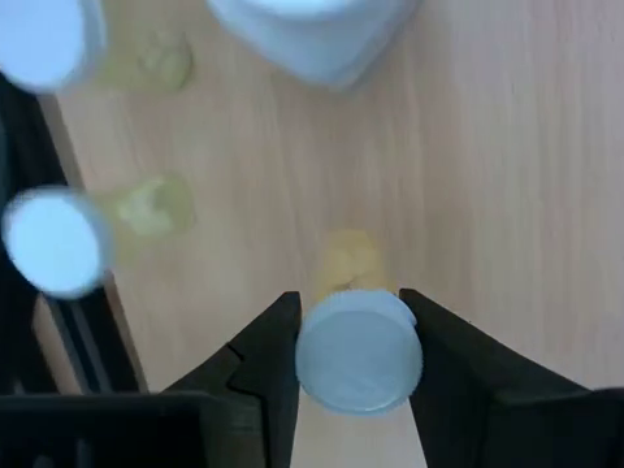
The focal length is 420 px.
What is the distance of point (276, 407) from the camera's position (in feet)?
0.224

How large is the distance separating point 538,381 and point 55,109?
0.231 meters

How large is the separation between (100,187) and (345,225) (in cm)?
9.7

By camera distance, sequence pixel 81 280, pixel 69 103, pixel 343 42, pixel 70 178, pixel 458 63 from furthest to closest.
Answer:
pixel 70 178 > pixel 69 103 > pixel 458 63 > pixel 81 280 > pixel 343 42

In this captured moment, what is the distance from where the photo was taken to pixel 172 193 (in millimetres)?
158

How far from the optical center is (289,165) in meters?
0.153

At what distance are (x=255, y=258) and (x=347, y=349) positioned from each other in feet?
0.293

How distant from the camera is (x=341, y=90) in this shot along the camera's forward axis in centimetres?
14.4

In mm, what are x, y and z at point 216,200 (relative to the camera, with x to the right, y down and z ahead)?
(-37, -13, 160)

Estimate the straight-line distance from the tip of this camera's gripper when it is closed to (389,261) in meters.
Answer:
0.053

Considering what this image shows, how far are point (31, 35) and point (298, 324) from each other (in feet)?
0.279

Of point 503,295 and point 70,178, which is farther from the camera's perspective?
point 70,178

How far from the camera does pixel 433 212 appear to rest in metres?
0.151

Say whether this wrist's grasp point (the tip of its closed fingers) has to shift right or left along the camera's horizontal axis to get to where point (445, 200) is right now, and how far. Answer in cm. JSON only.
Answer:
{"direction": "right", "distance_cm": 3.8}

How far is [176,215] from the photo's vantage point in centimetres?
16.1

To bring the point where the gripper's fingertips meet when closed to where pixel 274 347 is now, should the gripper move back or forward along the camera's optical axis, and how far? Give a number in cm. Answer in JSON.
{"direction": "back", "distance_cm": 3.6}

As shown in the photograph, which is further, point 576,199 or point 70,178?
point 70,178

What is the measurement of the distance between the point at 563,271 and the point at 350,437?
0.109 m

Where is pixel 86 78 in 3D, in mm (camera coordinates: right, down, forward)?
(-53, -36, 98)

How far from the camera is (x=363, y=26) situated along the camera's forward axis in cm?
7.8

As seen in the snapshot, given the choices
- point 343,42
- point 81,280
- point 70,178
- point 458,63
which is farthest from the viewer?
point 70,178

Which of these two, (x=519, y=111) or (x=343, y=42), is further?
(x=519, y=111)

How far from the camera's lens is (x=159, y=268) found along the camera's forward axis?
171 millimetres

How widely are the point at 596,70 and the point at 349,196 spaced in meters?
0.087

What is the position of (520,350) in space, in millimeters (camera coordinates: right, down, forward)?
(79, 44, 160)

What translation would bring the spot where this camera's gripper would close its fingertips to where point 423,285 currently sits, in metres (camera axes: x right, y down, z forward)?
(0.033, -0.001, 0.049)

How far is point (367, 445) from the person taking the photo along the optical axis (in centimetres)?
18.1
